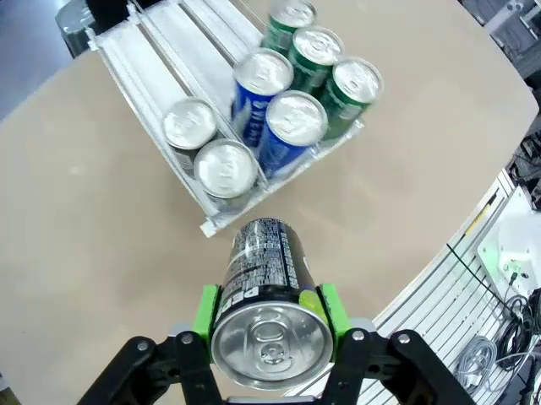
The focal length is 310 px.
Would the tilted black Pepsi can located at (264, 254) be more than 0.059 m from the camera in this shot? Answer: Yep.
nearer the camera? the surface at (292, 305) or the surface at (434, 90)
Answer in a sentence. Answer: In the depth comparison of the surface at (292, 305) and the surface at (434, 90), the closer one is the surface at (292, 305).
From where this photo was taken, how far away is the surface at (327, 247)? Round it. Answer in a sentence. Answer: From the viewpoint of this photo, the surface at (327, 247) is 0.38 m away.
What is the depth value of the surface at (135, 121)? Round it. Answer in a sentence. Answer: The surface at (135, 121) sits 0.38 m from the camera.
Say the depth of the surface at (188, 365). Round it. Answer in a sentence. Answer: Relative to the camera, the surface at (188, 365) sits at a depth of 0.09 m.
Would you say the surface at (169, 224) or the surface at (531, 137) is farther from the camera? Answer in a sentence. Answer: Of the surface at (169, 224) and the surface at (531, 137), the one sitting further away is the surface at (531, 137).
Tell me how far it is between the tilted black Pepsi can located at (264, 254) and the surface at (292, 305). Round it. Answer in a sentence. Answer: The direct distance between the tilted black Pepsi can located at (264, 254) and the surface at (292, 305) works out to 0.04 m.
